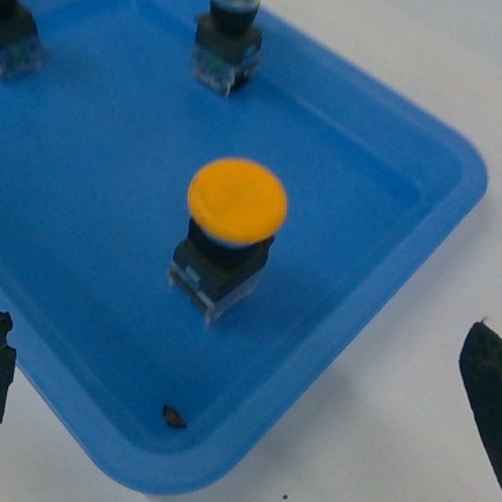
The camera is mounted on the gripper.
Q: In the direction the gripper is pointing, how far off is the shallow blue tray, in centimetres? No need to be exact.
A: 19 cm
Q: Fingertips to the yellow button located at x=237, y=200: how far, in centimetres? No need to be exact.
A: 11 cm
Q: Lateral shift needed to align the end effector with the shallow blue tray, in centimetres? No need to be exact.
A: 9 cm left
